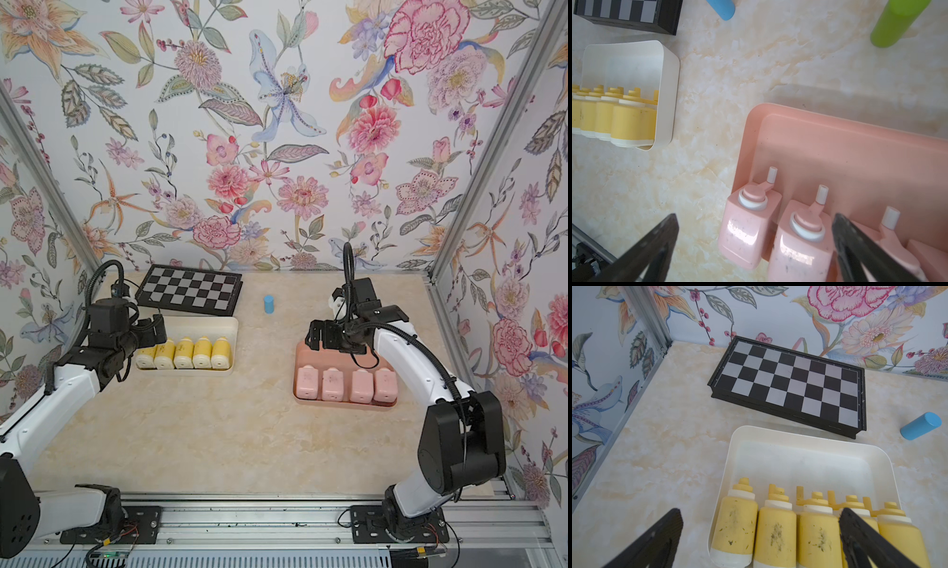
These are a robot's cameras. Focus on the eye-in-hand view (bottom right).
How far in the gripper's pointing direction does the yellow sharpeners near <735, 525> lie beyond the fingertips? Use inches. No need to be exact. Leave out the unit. 2
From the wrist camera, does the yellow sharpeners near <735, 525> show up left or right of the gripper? left
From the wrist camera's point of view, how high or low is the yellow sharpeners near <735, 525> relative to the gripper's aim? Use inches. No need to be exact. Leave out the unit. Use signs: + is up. -3
